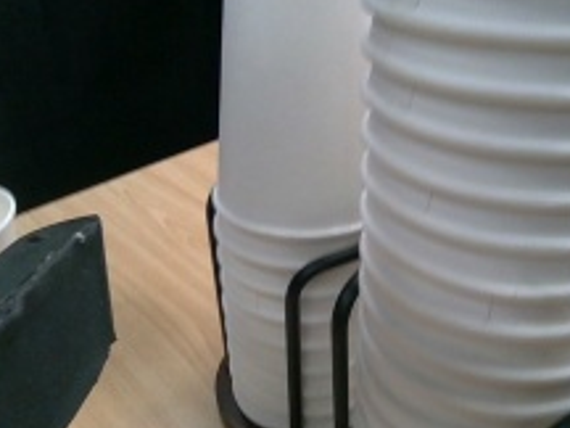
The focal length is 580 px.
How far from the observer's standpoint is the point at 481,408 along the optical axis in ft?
0.532

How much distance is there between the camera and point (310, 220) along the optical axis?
234mm

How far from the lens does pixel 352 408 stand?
240 millimetres

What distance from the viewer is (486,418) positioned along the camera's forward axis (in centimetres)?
16.5

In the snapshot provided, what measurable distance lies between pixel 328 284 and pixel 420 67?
12.9 cm

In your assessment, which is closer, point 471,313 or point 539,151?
point 539,151

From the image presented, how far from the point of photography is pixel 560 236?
0.135 meters

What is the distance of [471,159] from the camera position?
13.5 cm

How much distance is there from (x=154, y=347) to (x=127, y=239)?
0.135 metres

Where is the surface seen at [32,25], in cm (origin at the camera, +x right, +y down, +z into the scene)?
(-48.9, -36.9, 113.7)

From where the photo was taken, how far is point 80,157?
4.256ft

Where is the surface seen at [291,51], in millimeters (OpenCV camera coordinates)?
(3, -60, 211)

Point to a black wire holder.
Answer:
[296,328]

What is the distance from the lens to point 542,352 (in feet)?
0.497

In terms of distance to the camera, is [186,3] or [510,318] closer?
[510,318]

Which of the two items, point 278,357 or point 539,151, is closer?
point 539,151

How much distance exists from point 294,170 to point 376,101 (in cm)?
7.8

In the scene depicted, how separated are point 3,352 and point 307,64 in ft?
0.550
